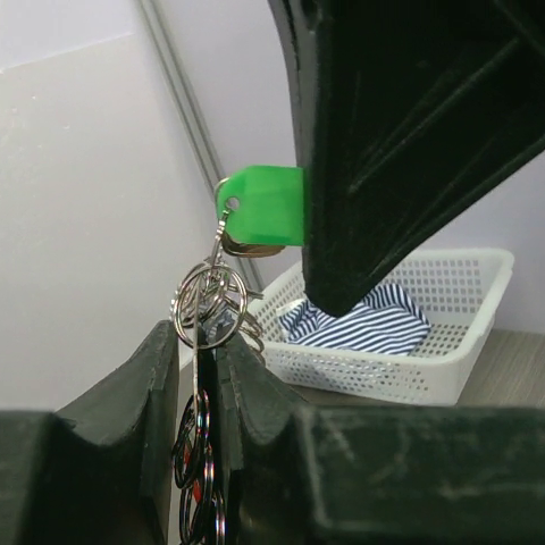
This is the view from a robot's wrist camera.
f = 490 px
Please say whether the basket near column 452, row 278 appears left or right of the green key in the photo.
right
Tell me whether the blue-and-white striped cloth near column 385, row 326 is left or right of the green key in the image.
right
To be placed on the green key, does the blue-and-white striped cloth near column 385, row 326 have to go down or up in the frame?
up
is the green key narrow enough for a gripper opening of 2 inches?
yes
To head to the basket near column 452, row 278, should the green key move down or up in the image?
down
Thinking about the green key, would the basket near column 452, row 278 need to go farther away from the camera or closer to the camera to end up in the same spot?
closer
